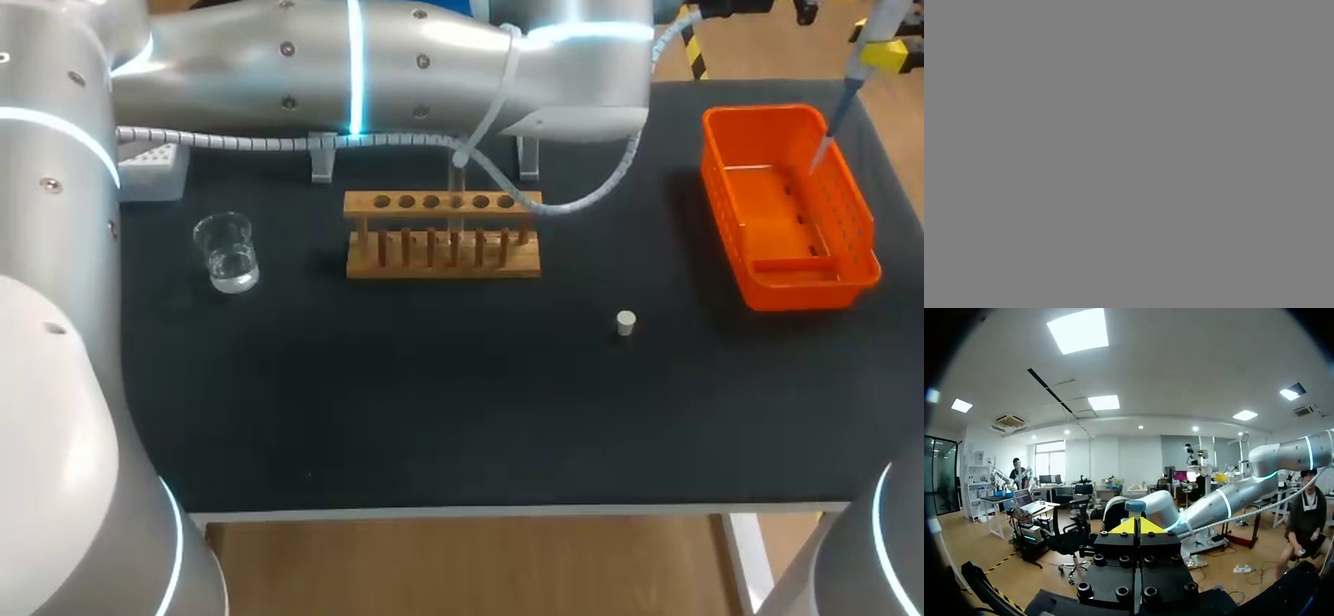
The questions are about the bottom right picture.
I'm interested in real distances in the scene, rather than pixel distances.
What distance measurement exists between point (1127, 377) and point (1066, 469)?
158.41 inches

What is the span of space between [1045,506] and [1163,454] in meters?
4.32

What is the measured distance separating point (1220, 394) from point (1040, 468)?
251.49 inches

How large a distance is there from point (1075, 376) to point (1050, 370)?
0.40 m

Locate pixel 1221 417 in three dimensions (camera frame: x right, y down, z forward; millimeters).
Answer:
(2660, -1329, 3224)

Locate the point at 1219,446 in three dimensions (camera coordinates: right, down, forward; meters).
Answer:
(3.923, -0.705, 5.185)

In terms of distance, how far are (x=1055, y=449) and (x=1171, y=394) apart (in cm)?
465.0

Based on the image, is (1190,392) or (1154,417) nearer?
(1190,392)

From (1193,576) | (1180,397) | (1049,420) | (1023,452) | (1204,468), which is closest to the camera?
(1193,576)

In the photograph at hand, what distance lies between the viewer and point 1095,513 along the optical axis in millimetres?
2215

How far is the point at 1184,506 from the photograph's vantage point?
417.4 centimetres

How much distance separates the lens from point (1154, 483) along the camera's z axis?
4.90 meters

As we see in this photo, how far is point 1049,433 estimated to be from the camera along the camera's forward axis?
401.2cm

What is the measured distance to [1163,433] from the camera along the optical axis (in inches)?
191.46

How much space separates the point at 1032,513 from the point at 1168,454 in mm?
4744

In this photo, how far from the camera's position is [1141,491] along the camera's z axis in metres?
3.16

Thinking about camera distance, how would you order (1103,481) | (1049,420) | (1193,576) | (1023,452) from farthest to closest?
(1023,452)
(1103,481)
(1049,420)
(1193,576)

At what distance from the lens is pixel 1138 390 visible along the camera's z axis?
2.32 meters

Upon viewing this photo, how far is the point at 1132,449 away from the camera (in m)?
5.01

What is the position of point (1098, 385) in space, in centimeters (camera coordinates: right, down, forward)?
(-52.3, -130.0, 206.7)

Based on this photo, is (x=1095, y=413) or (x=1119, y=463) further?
(x=1119, y=463)

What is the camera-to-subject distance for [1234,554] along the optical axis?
118.0cm

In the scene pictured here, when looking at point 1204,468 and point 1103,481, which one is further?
point 1103,481
